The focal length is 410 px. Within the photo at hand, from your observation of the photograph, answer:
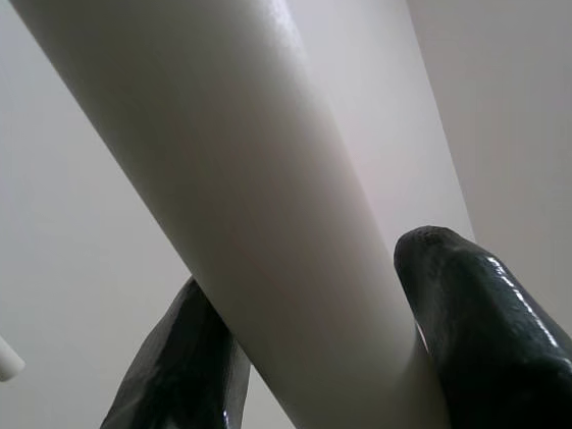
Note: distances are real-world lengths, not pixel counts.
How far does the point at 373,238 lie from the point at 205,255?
0.025m

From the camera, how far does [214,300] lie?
0.062 m

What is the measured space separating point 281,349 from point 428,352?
2.6 cm

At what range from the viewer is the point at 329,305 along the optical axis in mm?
58

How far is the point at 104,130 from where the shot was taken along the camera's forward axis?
2.31 inches

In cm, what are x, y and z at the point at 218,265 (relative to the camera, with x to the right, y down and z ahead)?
(-0.9, 0.7, 5.8)

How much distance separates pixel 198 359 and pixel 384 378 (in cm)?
2.8

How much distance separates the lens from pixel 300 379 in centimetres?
6.3

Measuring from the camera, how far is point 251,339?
63 mm

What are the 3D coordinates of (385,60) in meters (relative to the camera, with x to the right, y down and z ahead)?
(0.194, -0.298, 0.798)

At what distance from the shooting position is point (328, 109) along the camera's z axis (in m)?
0.060

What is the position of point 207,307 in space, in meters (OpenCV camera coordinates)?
(-0.013, 0.015, 0.068)

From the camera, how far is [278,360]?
0.206 ft

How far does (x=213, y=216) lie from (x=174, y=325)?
0.070 feet

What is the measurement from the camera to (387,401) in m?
0.064

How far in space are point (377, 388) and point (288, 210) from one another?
0.103 ft

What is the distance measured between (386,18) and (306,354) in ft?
2.867

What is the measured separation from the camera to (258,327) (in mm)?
61
